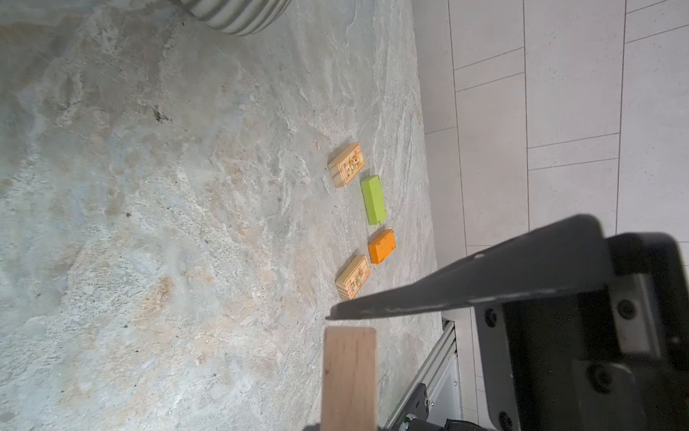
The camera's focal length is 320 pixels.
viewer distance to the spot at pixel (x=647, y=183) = 54.6 centimetres.
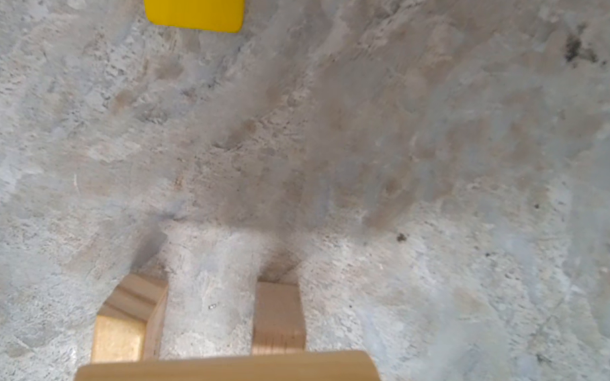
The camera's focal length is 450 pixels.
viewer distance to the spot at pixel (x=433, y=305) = 15.7 centimetres.
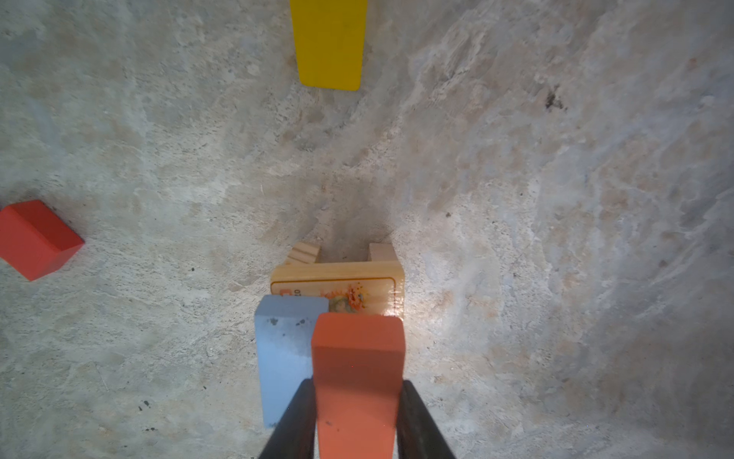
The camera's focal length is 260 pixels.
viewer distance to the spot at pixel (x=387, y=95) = 12.8 centimetres.
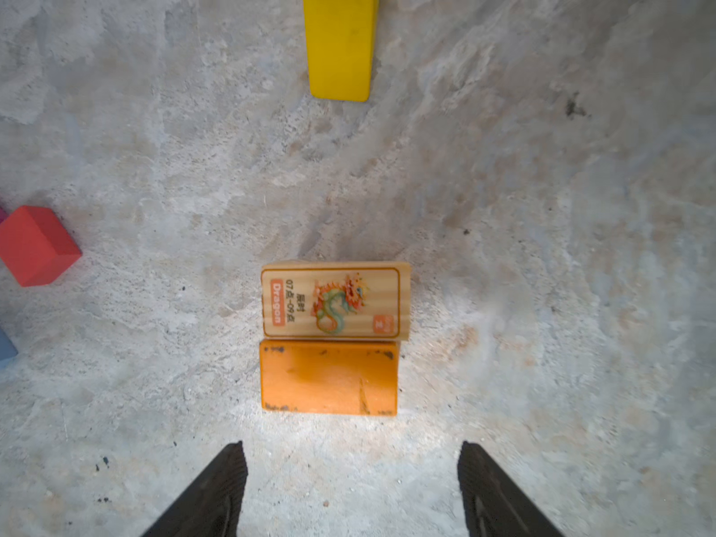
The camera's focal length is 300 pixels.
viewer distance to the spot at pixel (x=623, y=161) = 15.0 centimetres.
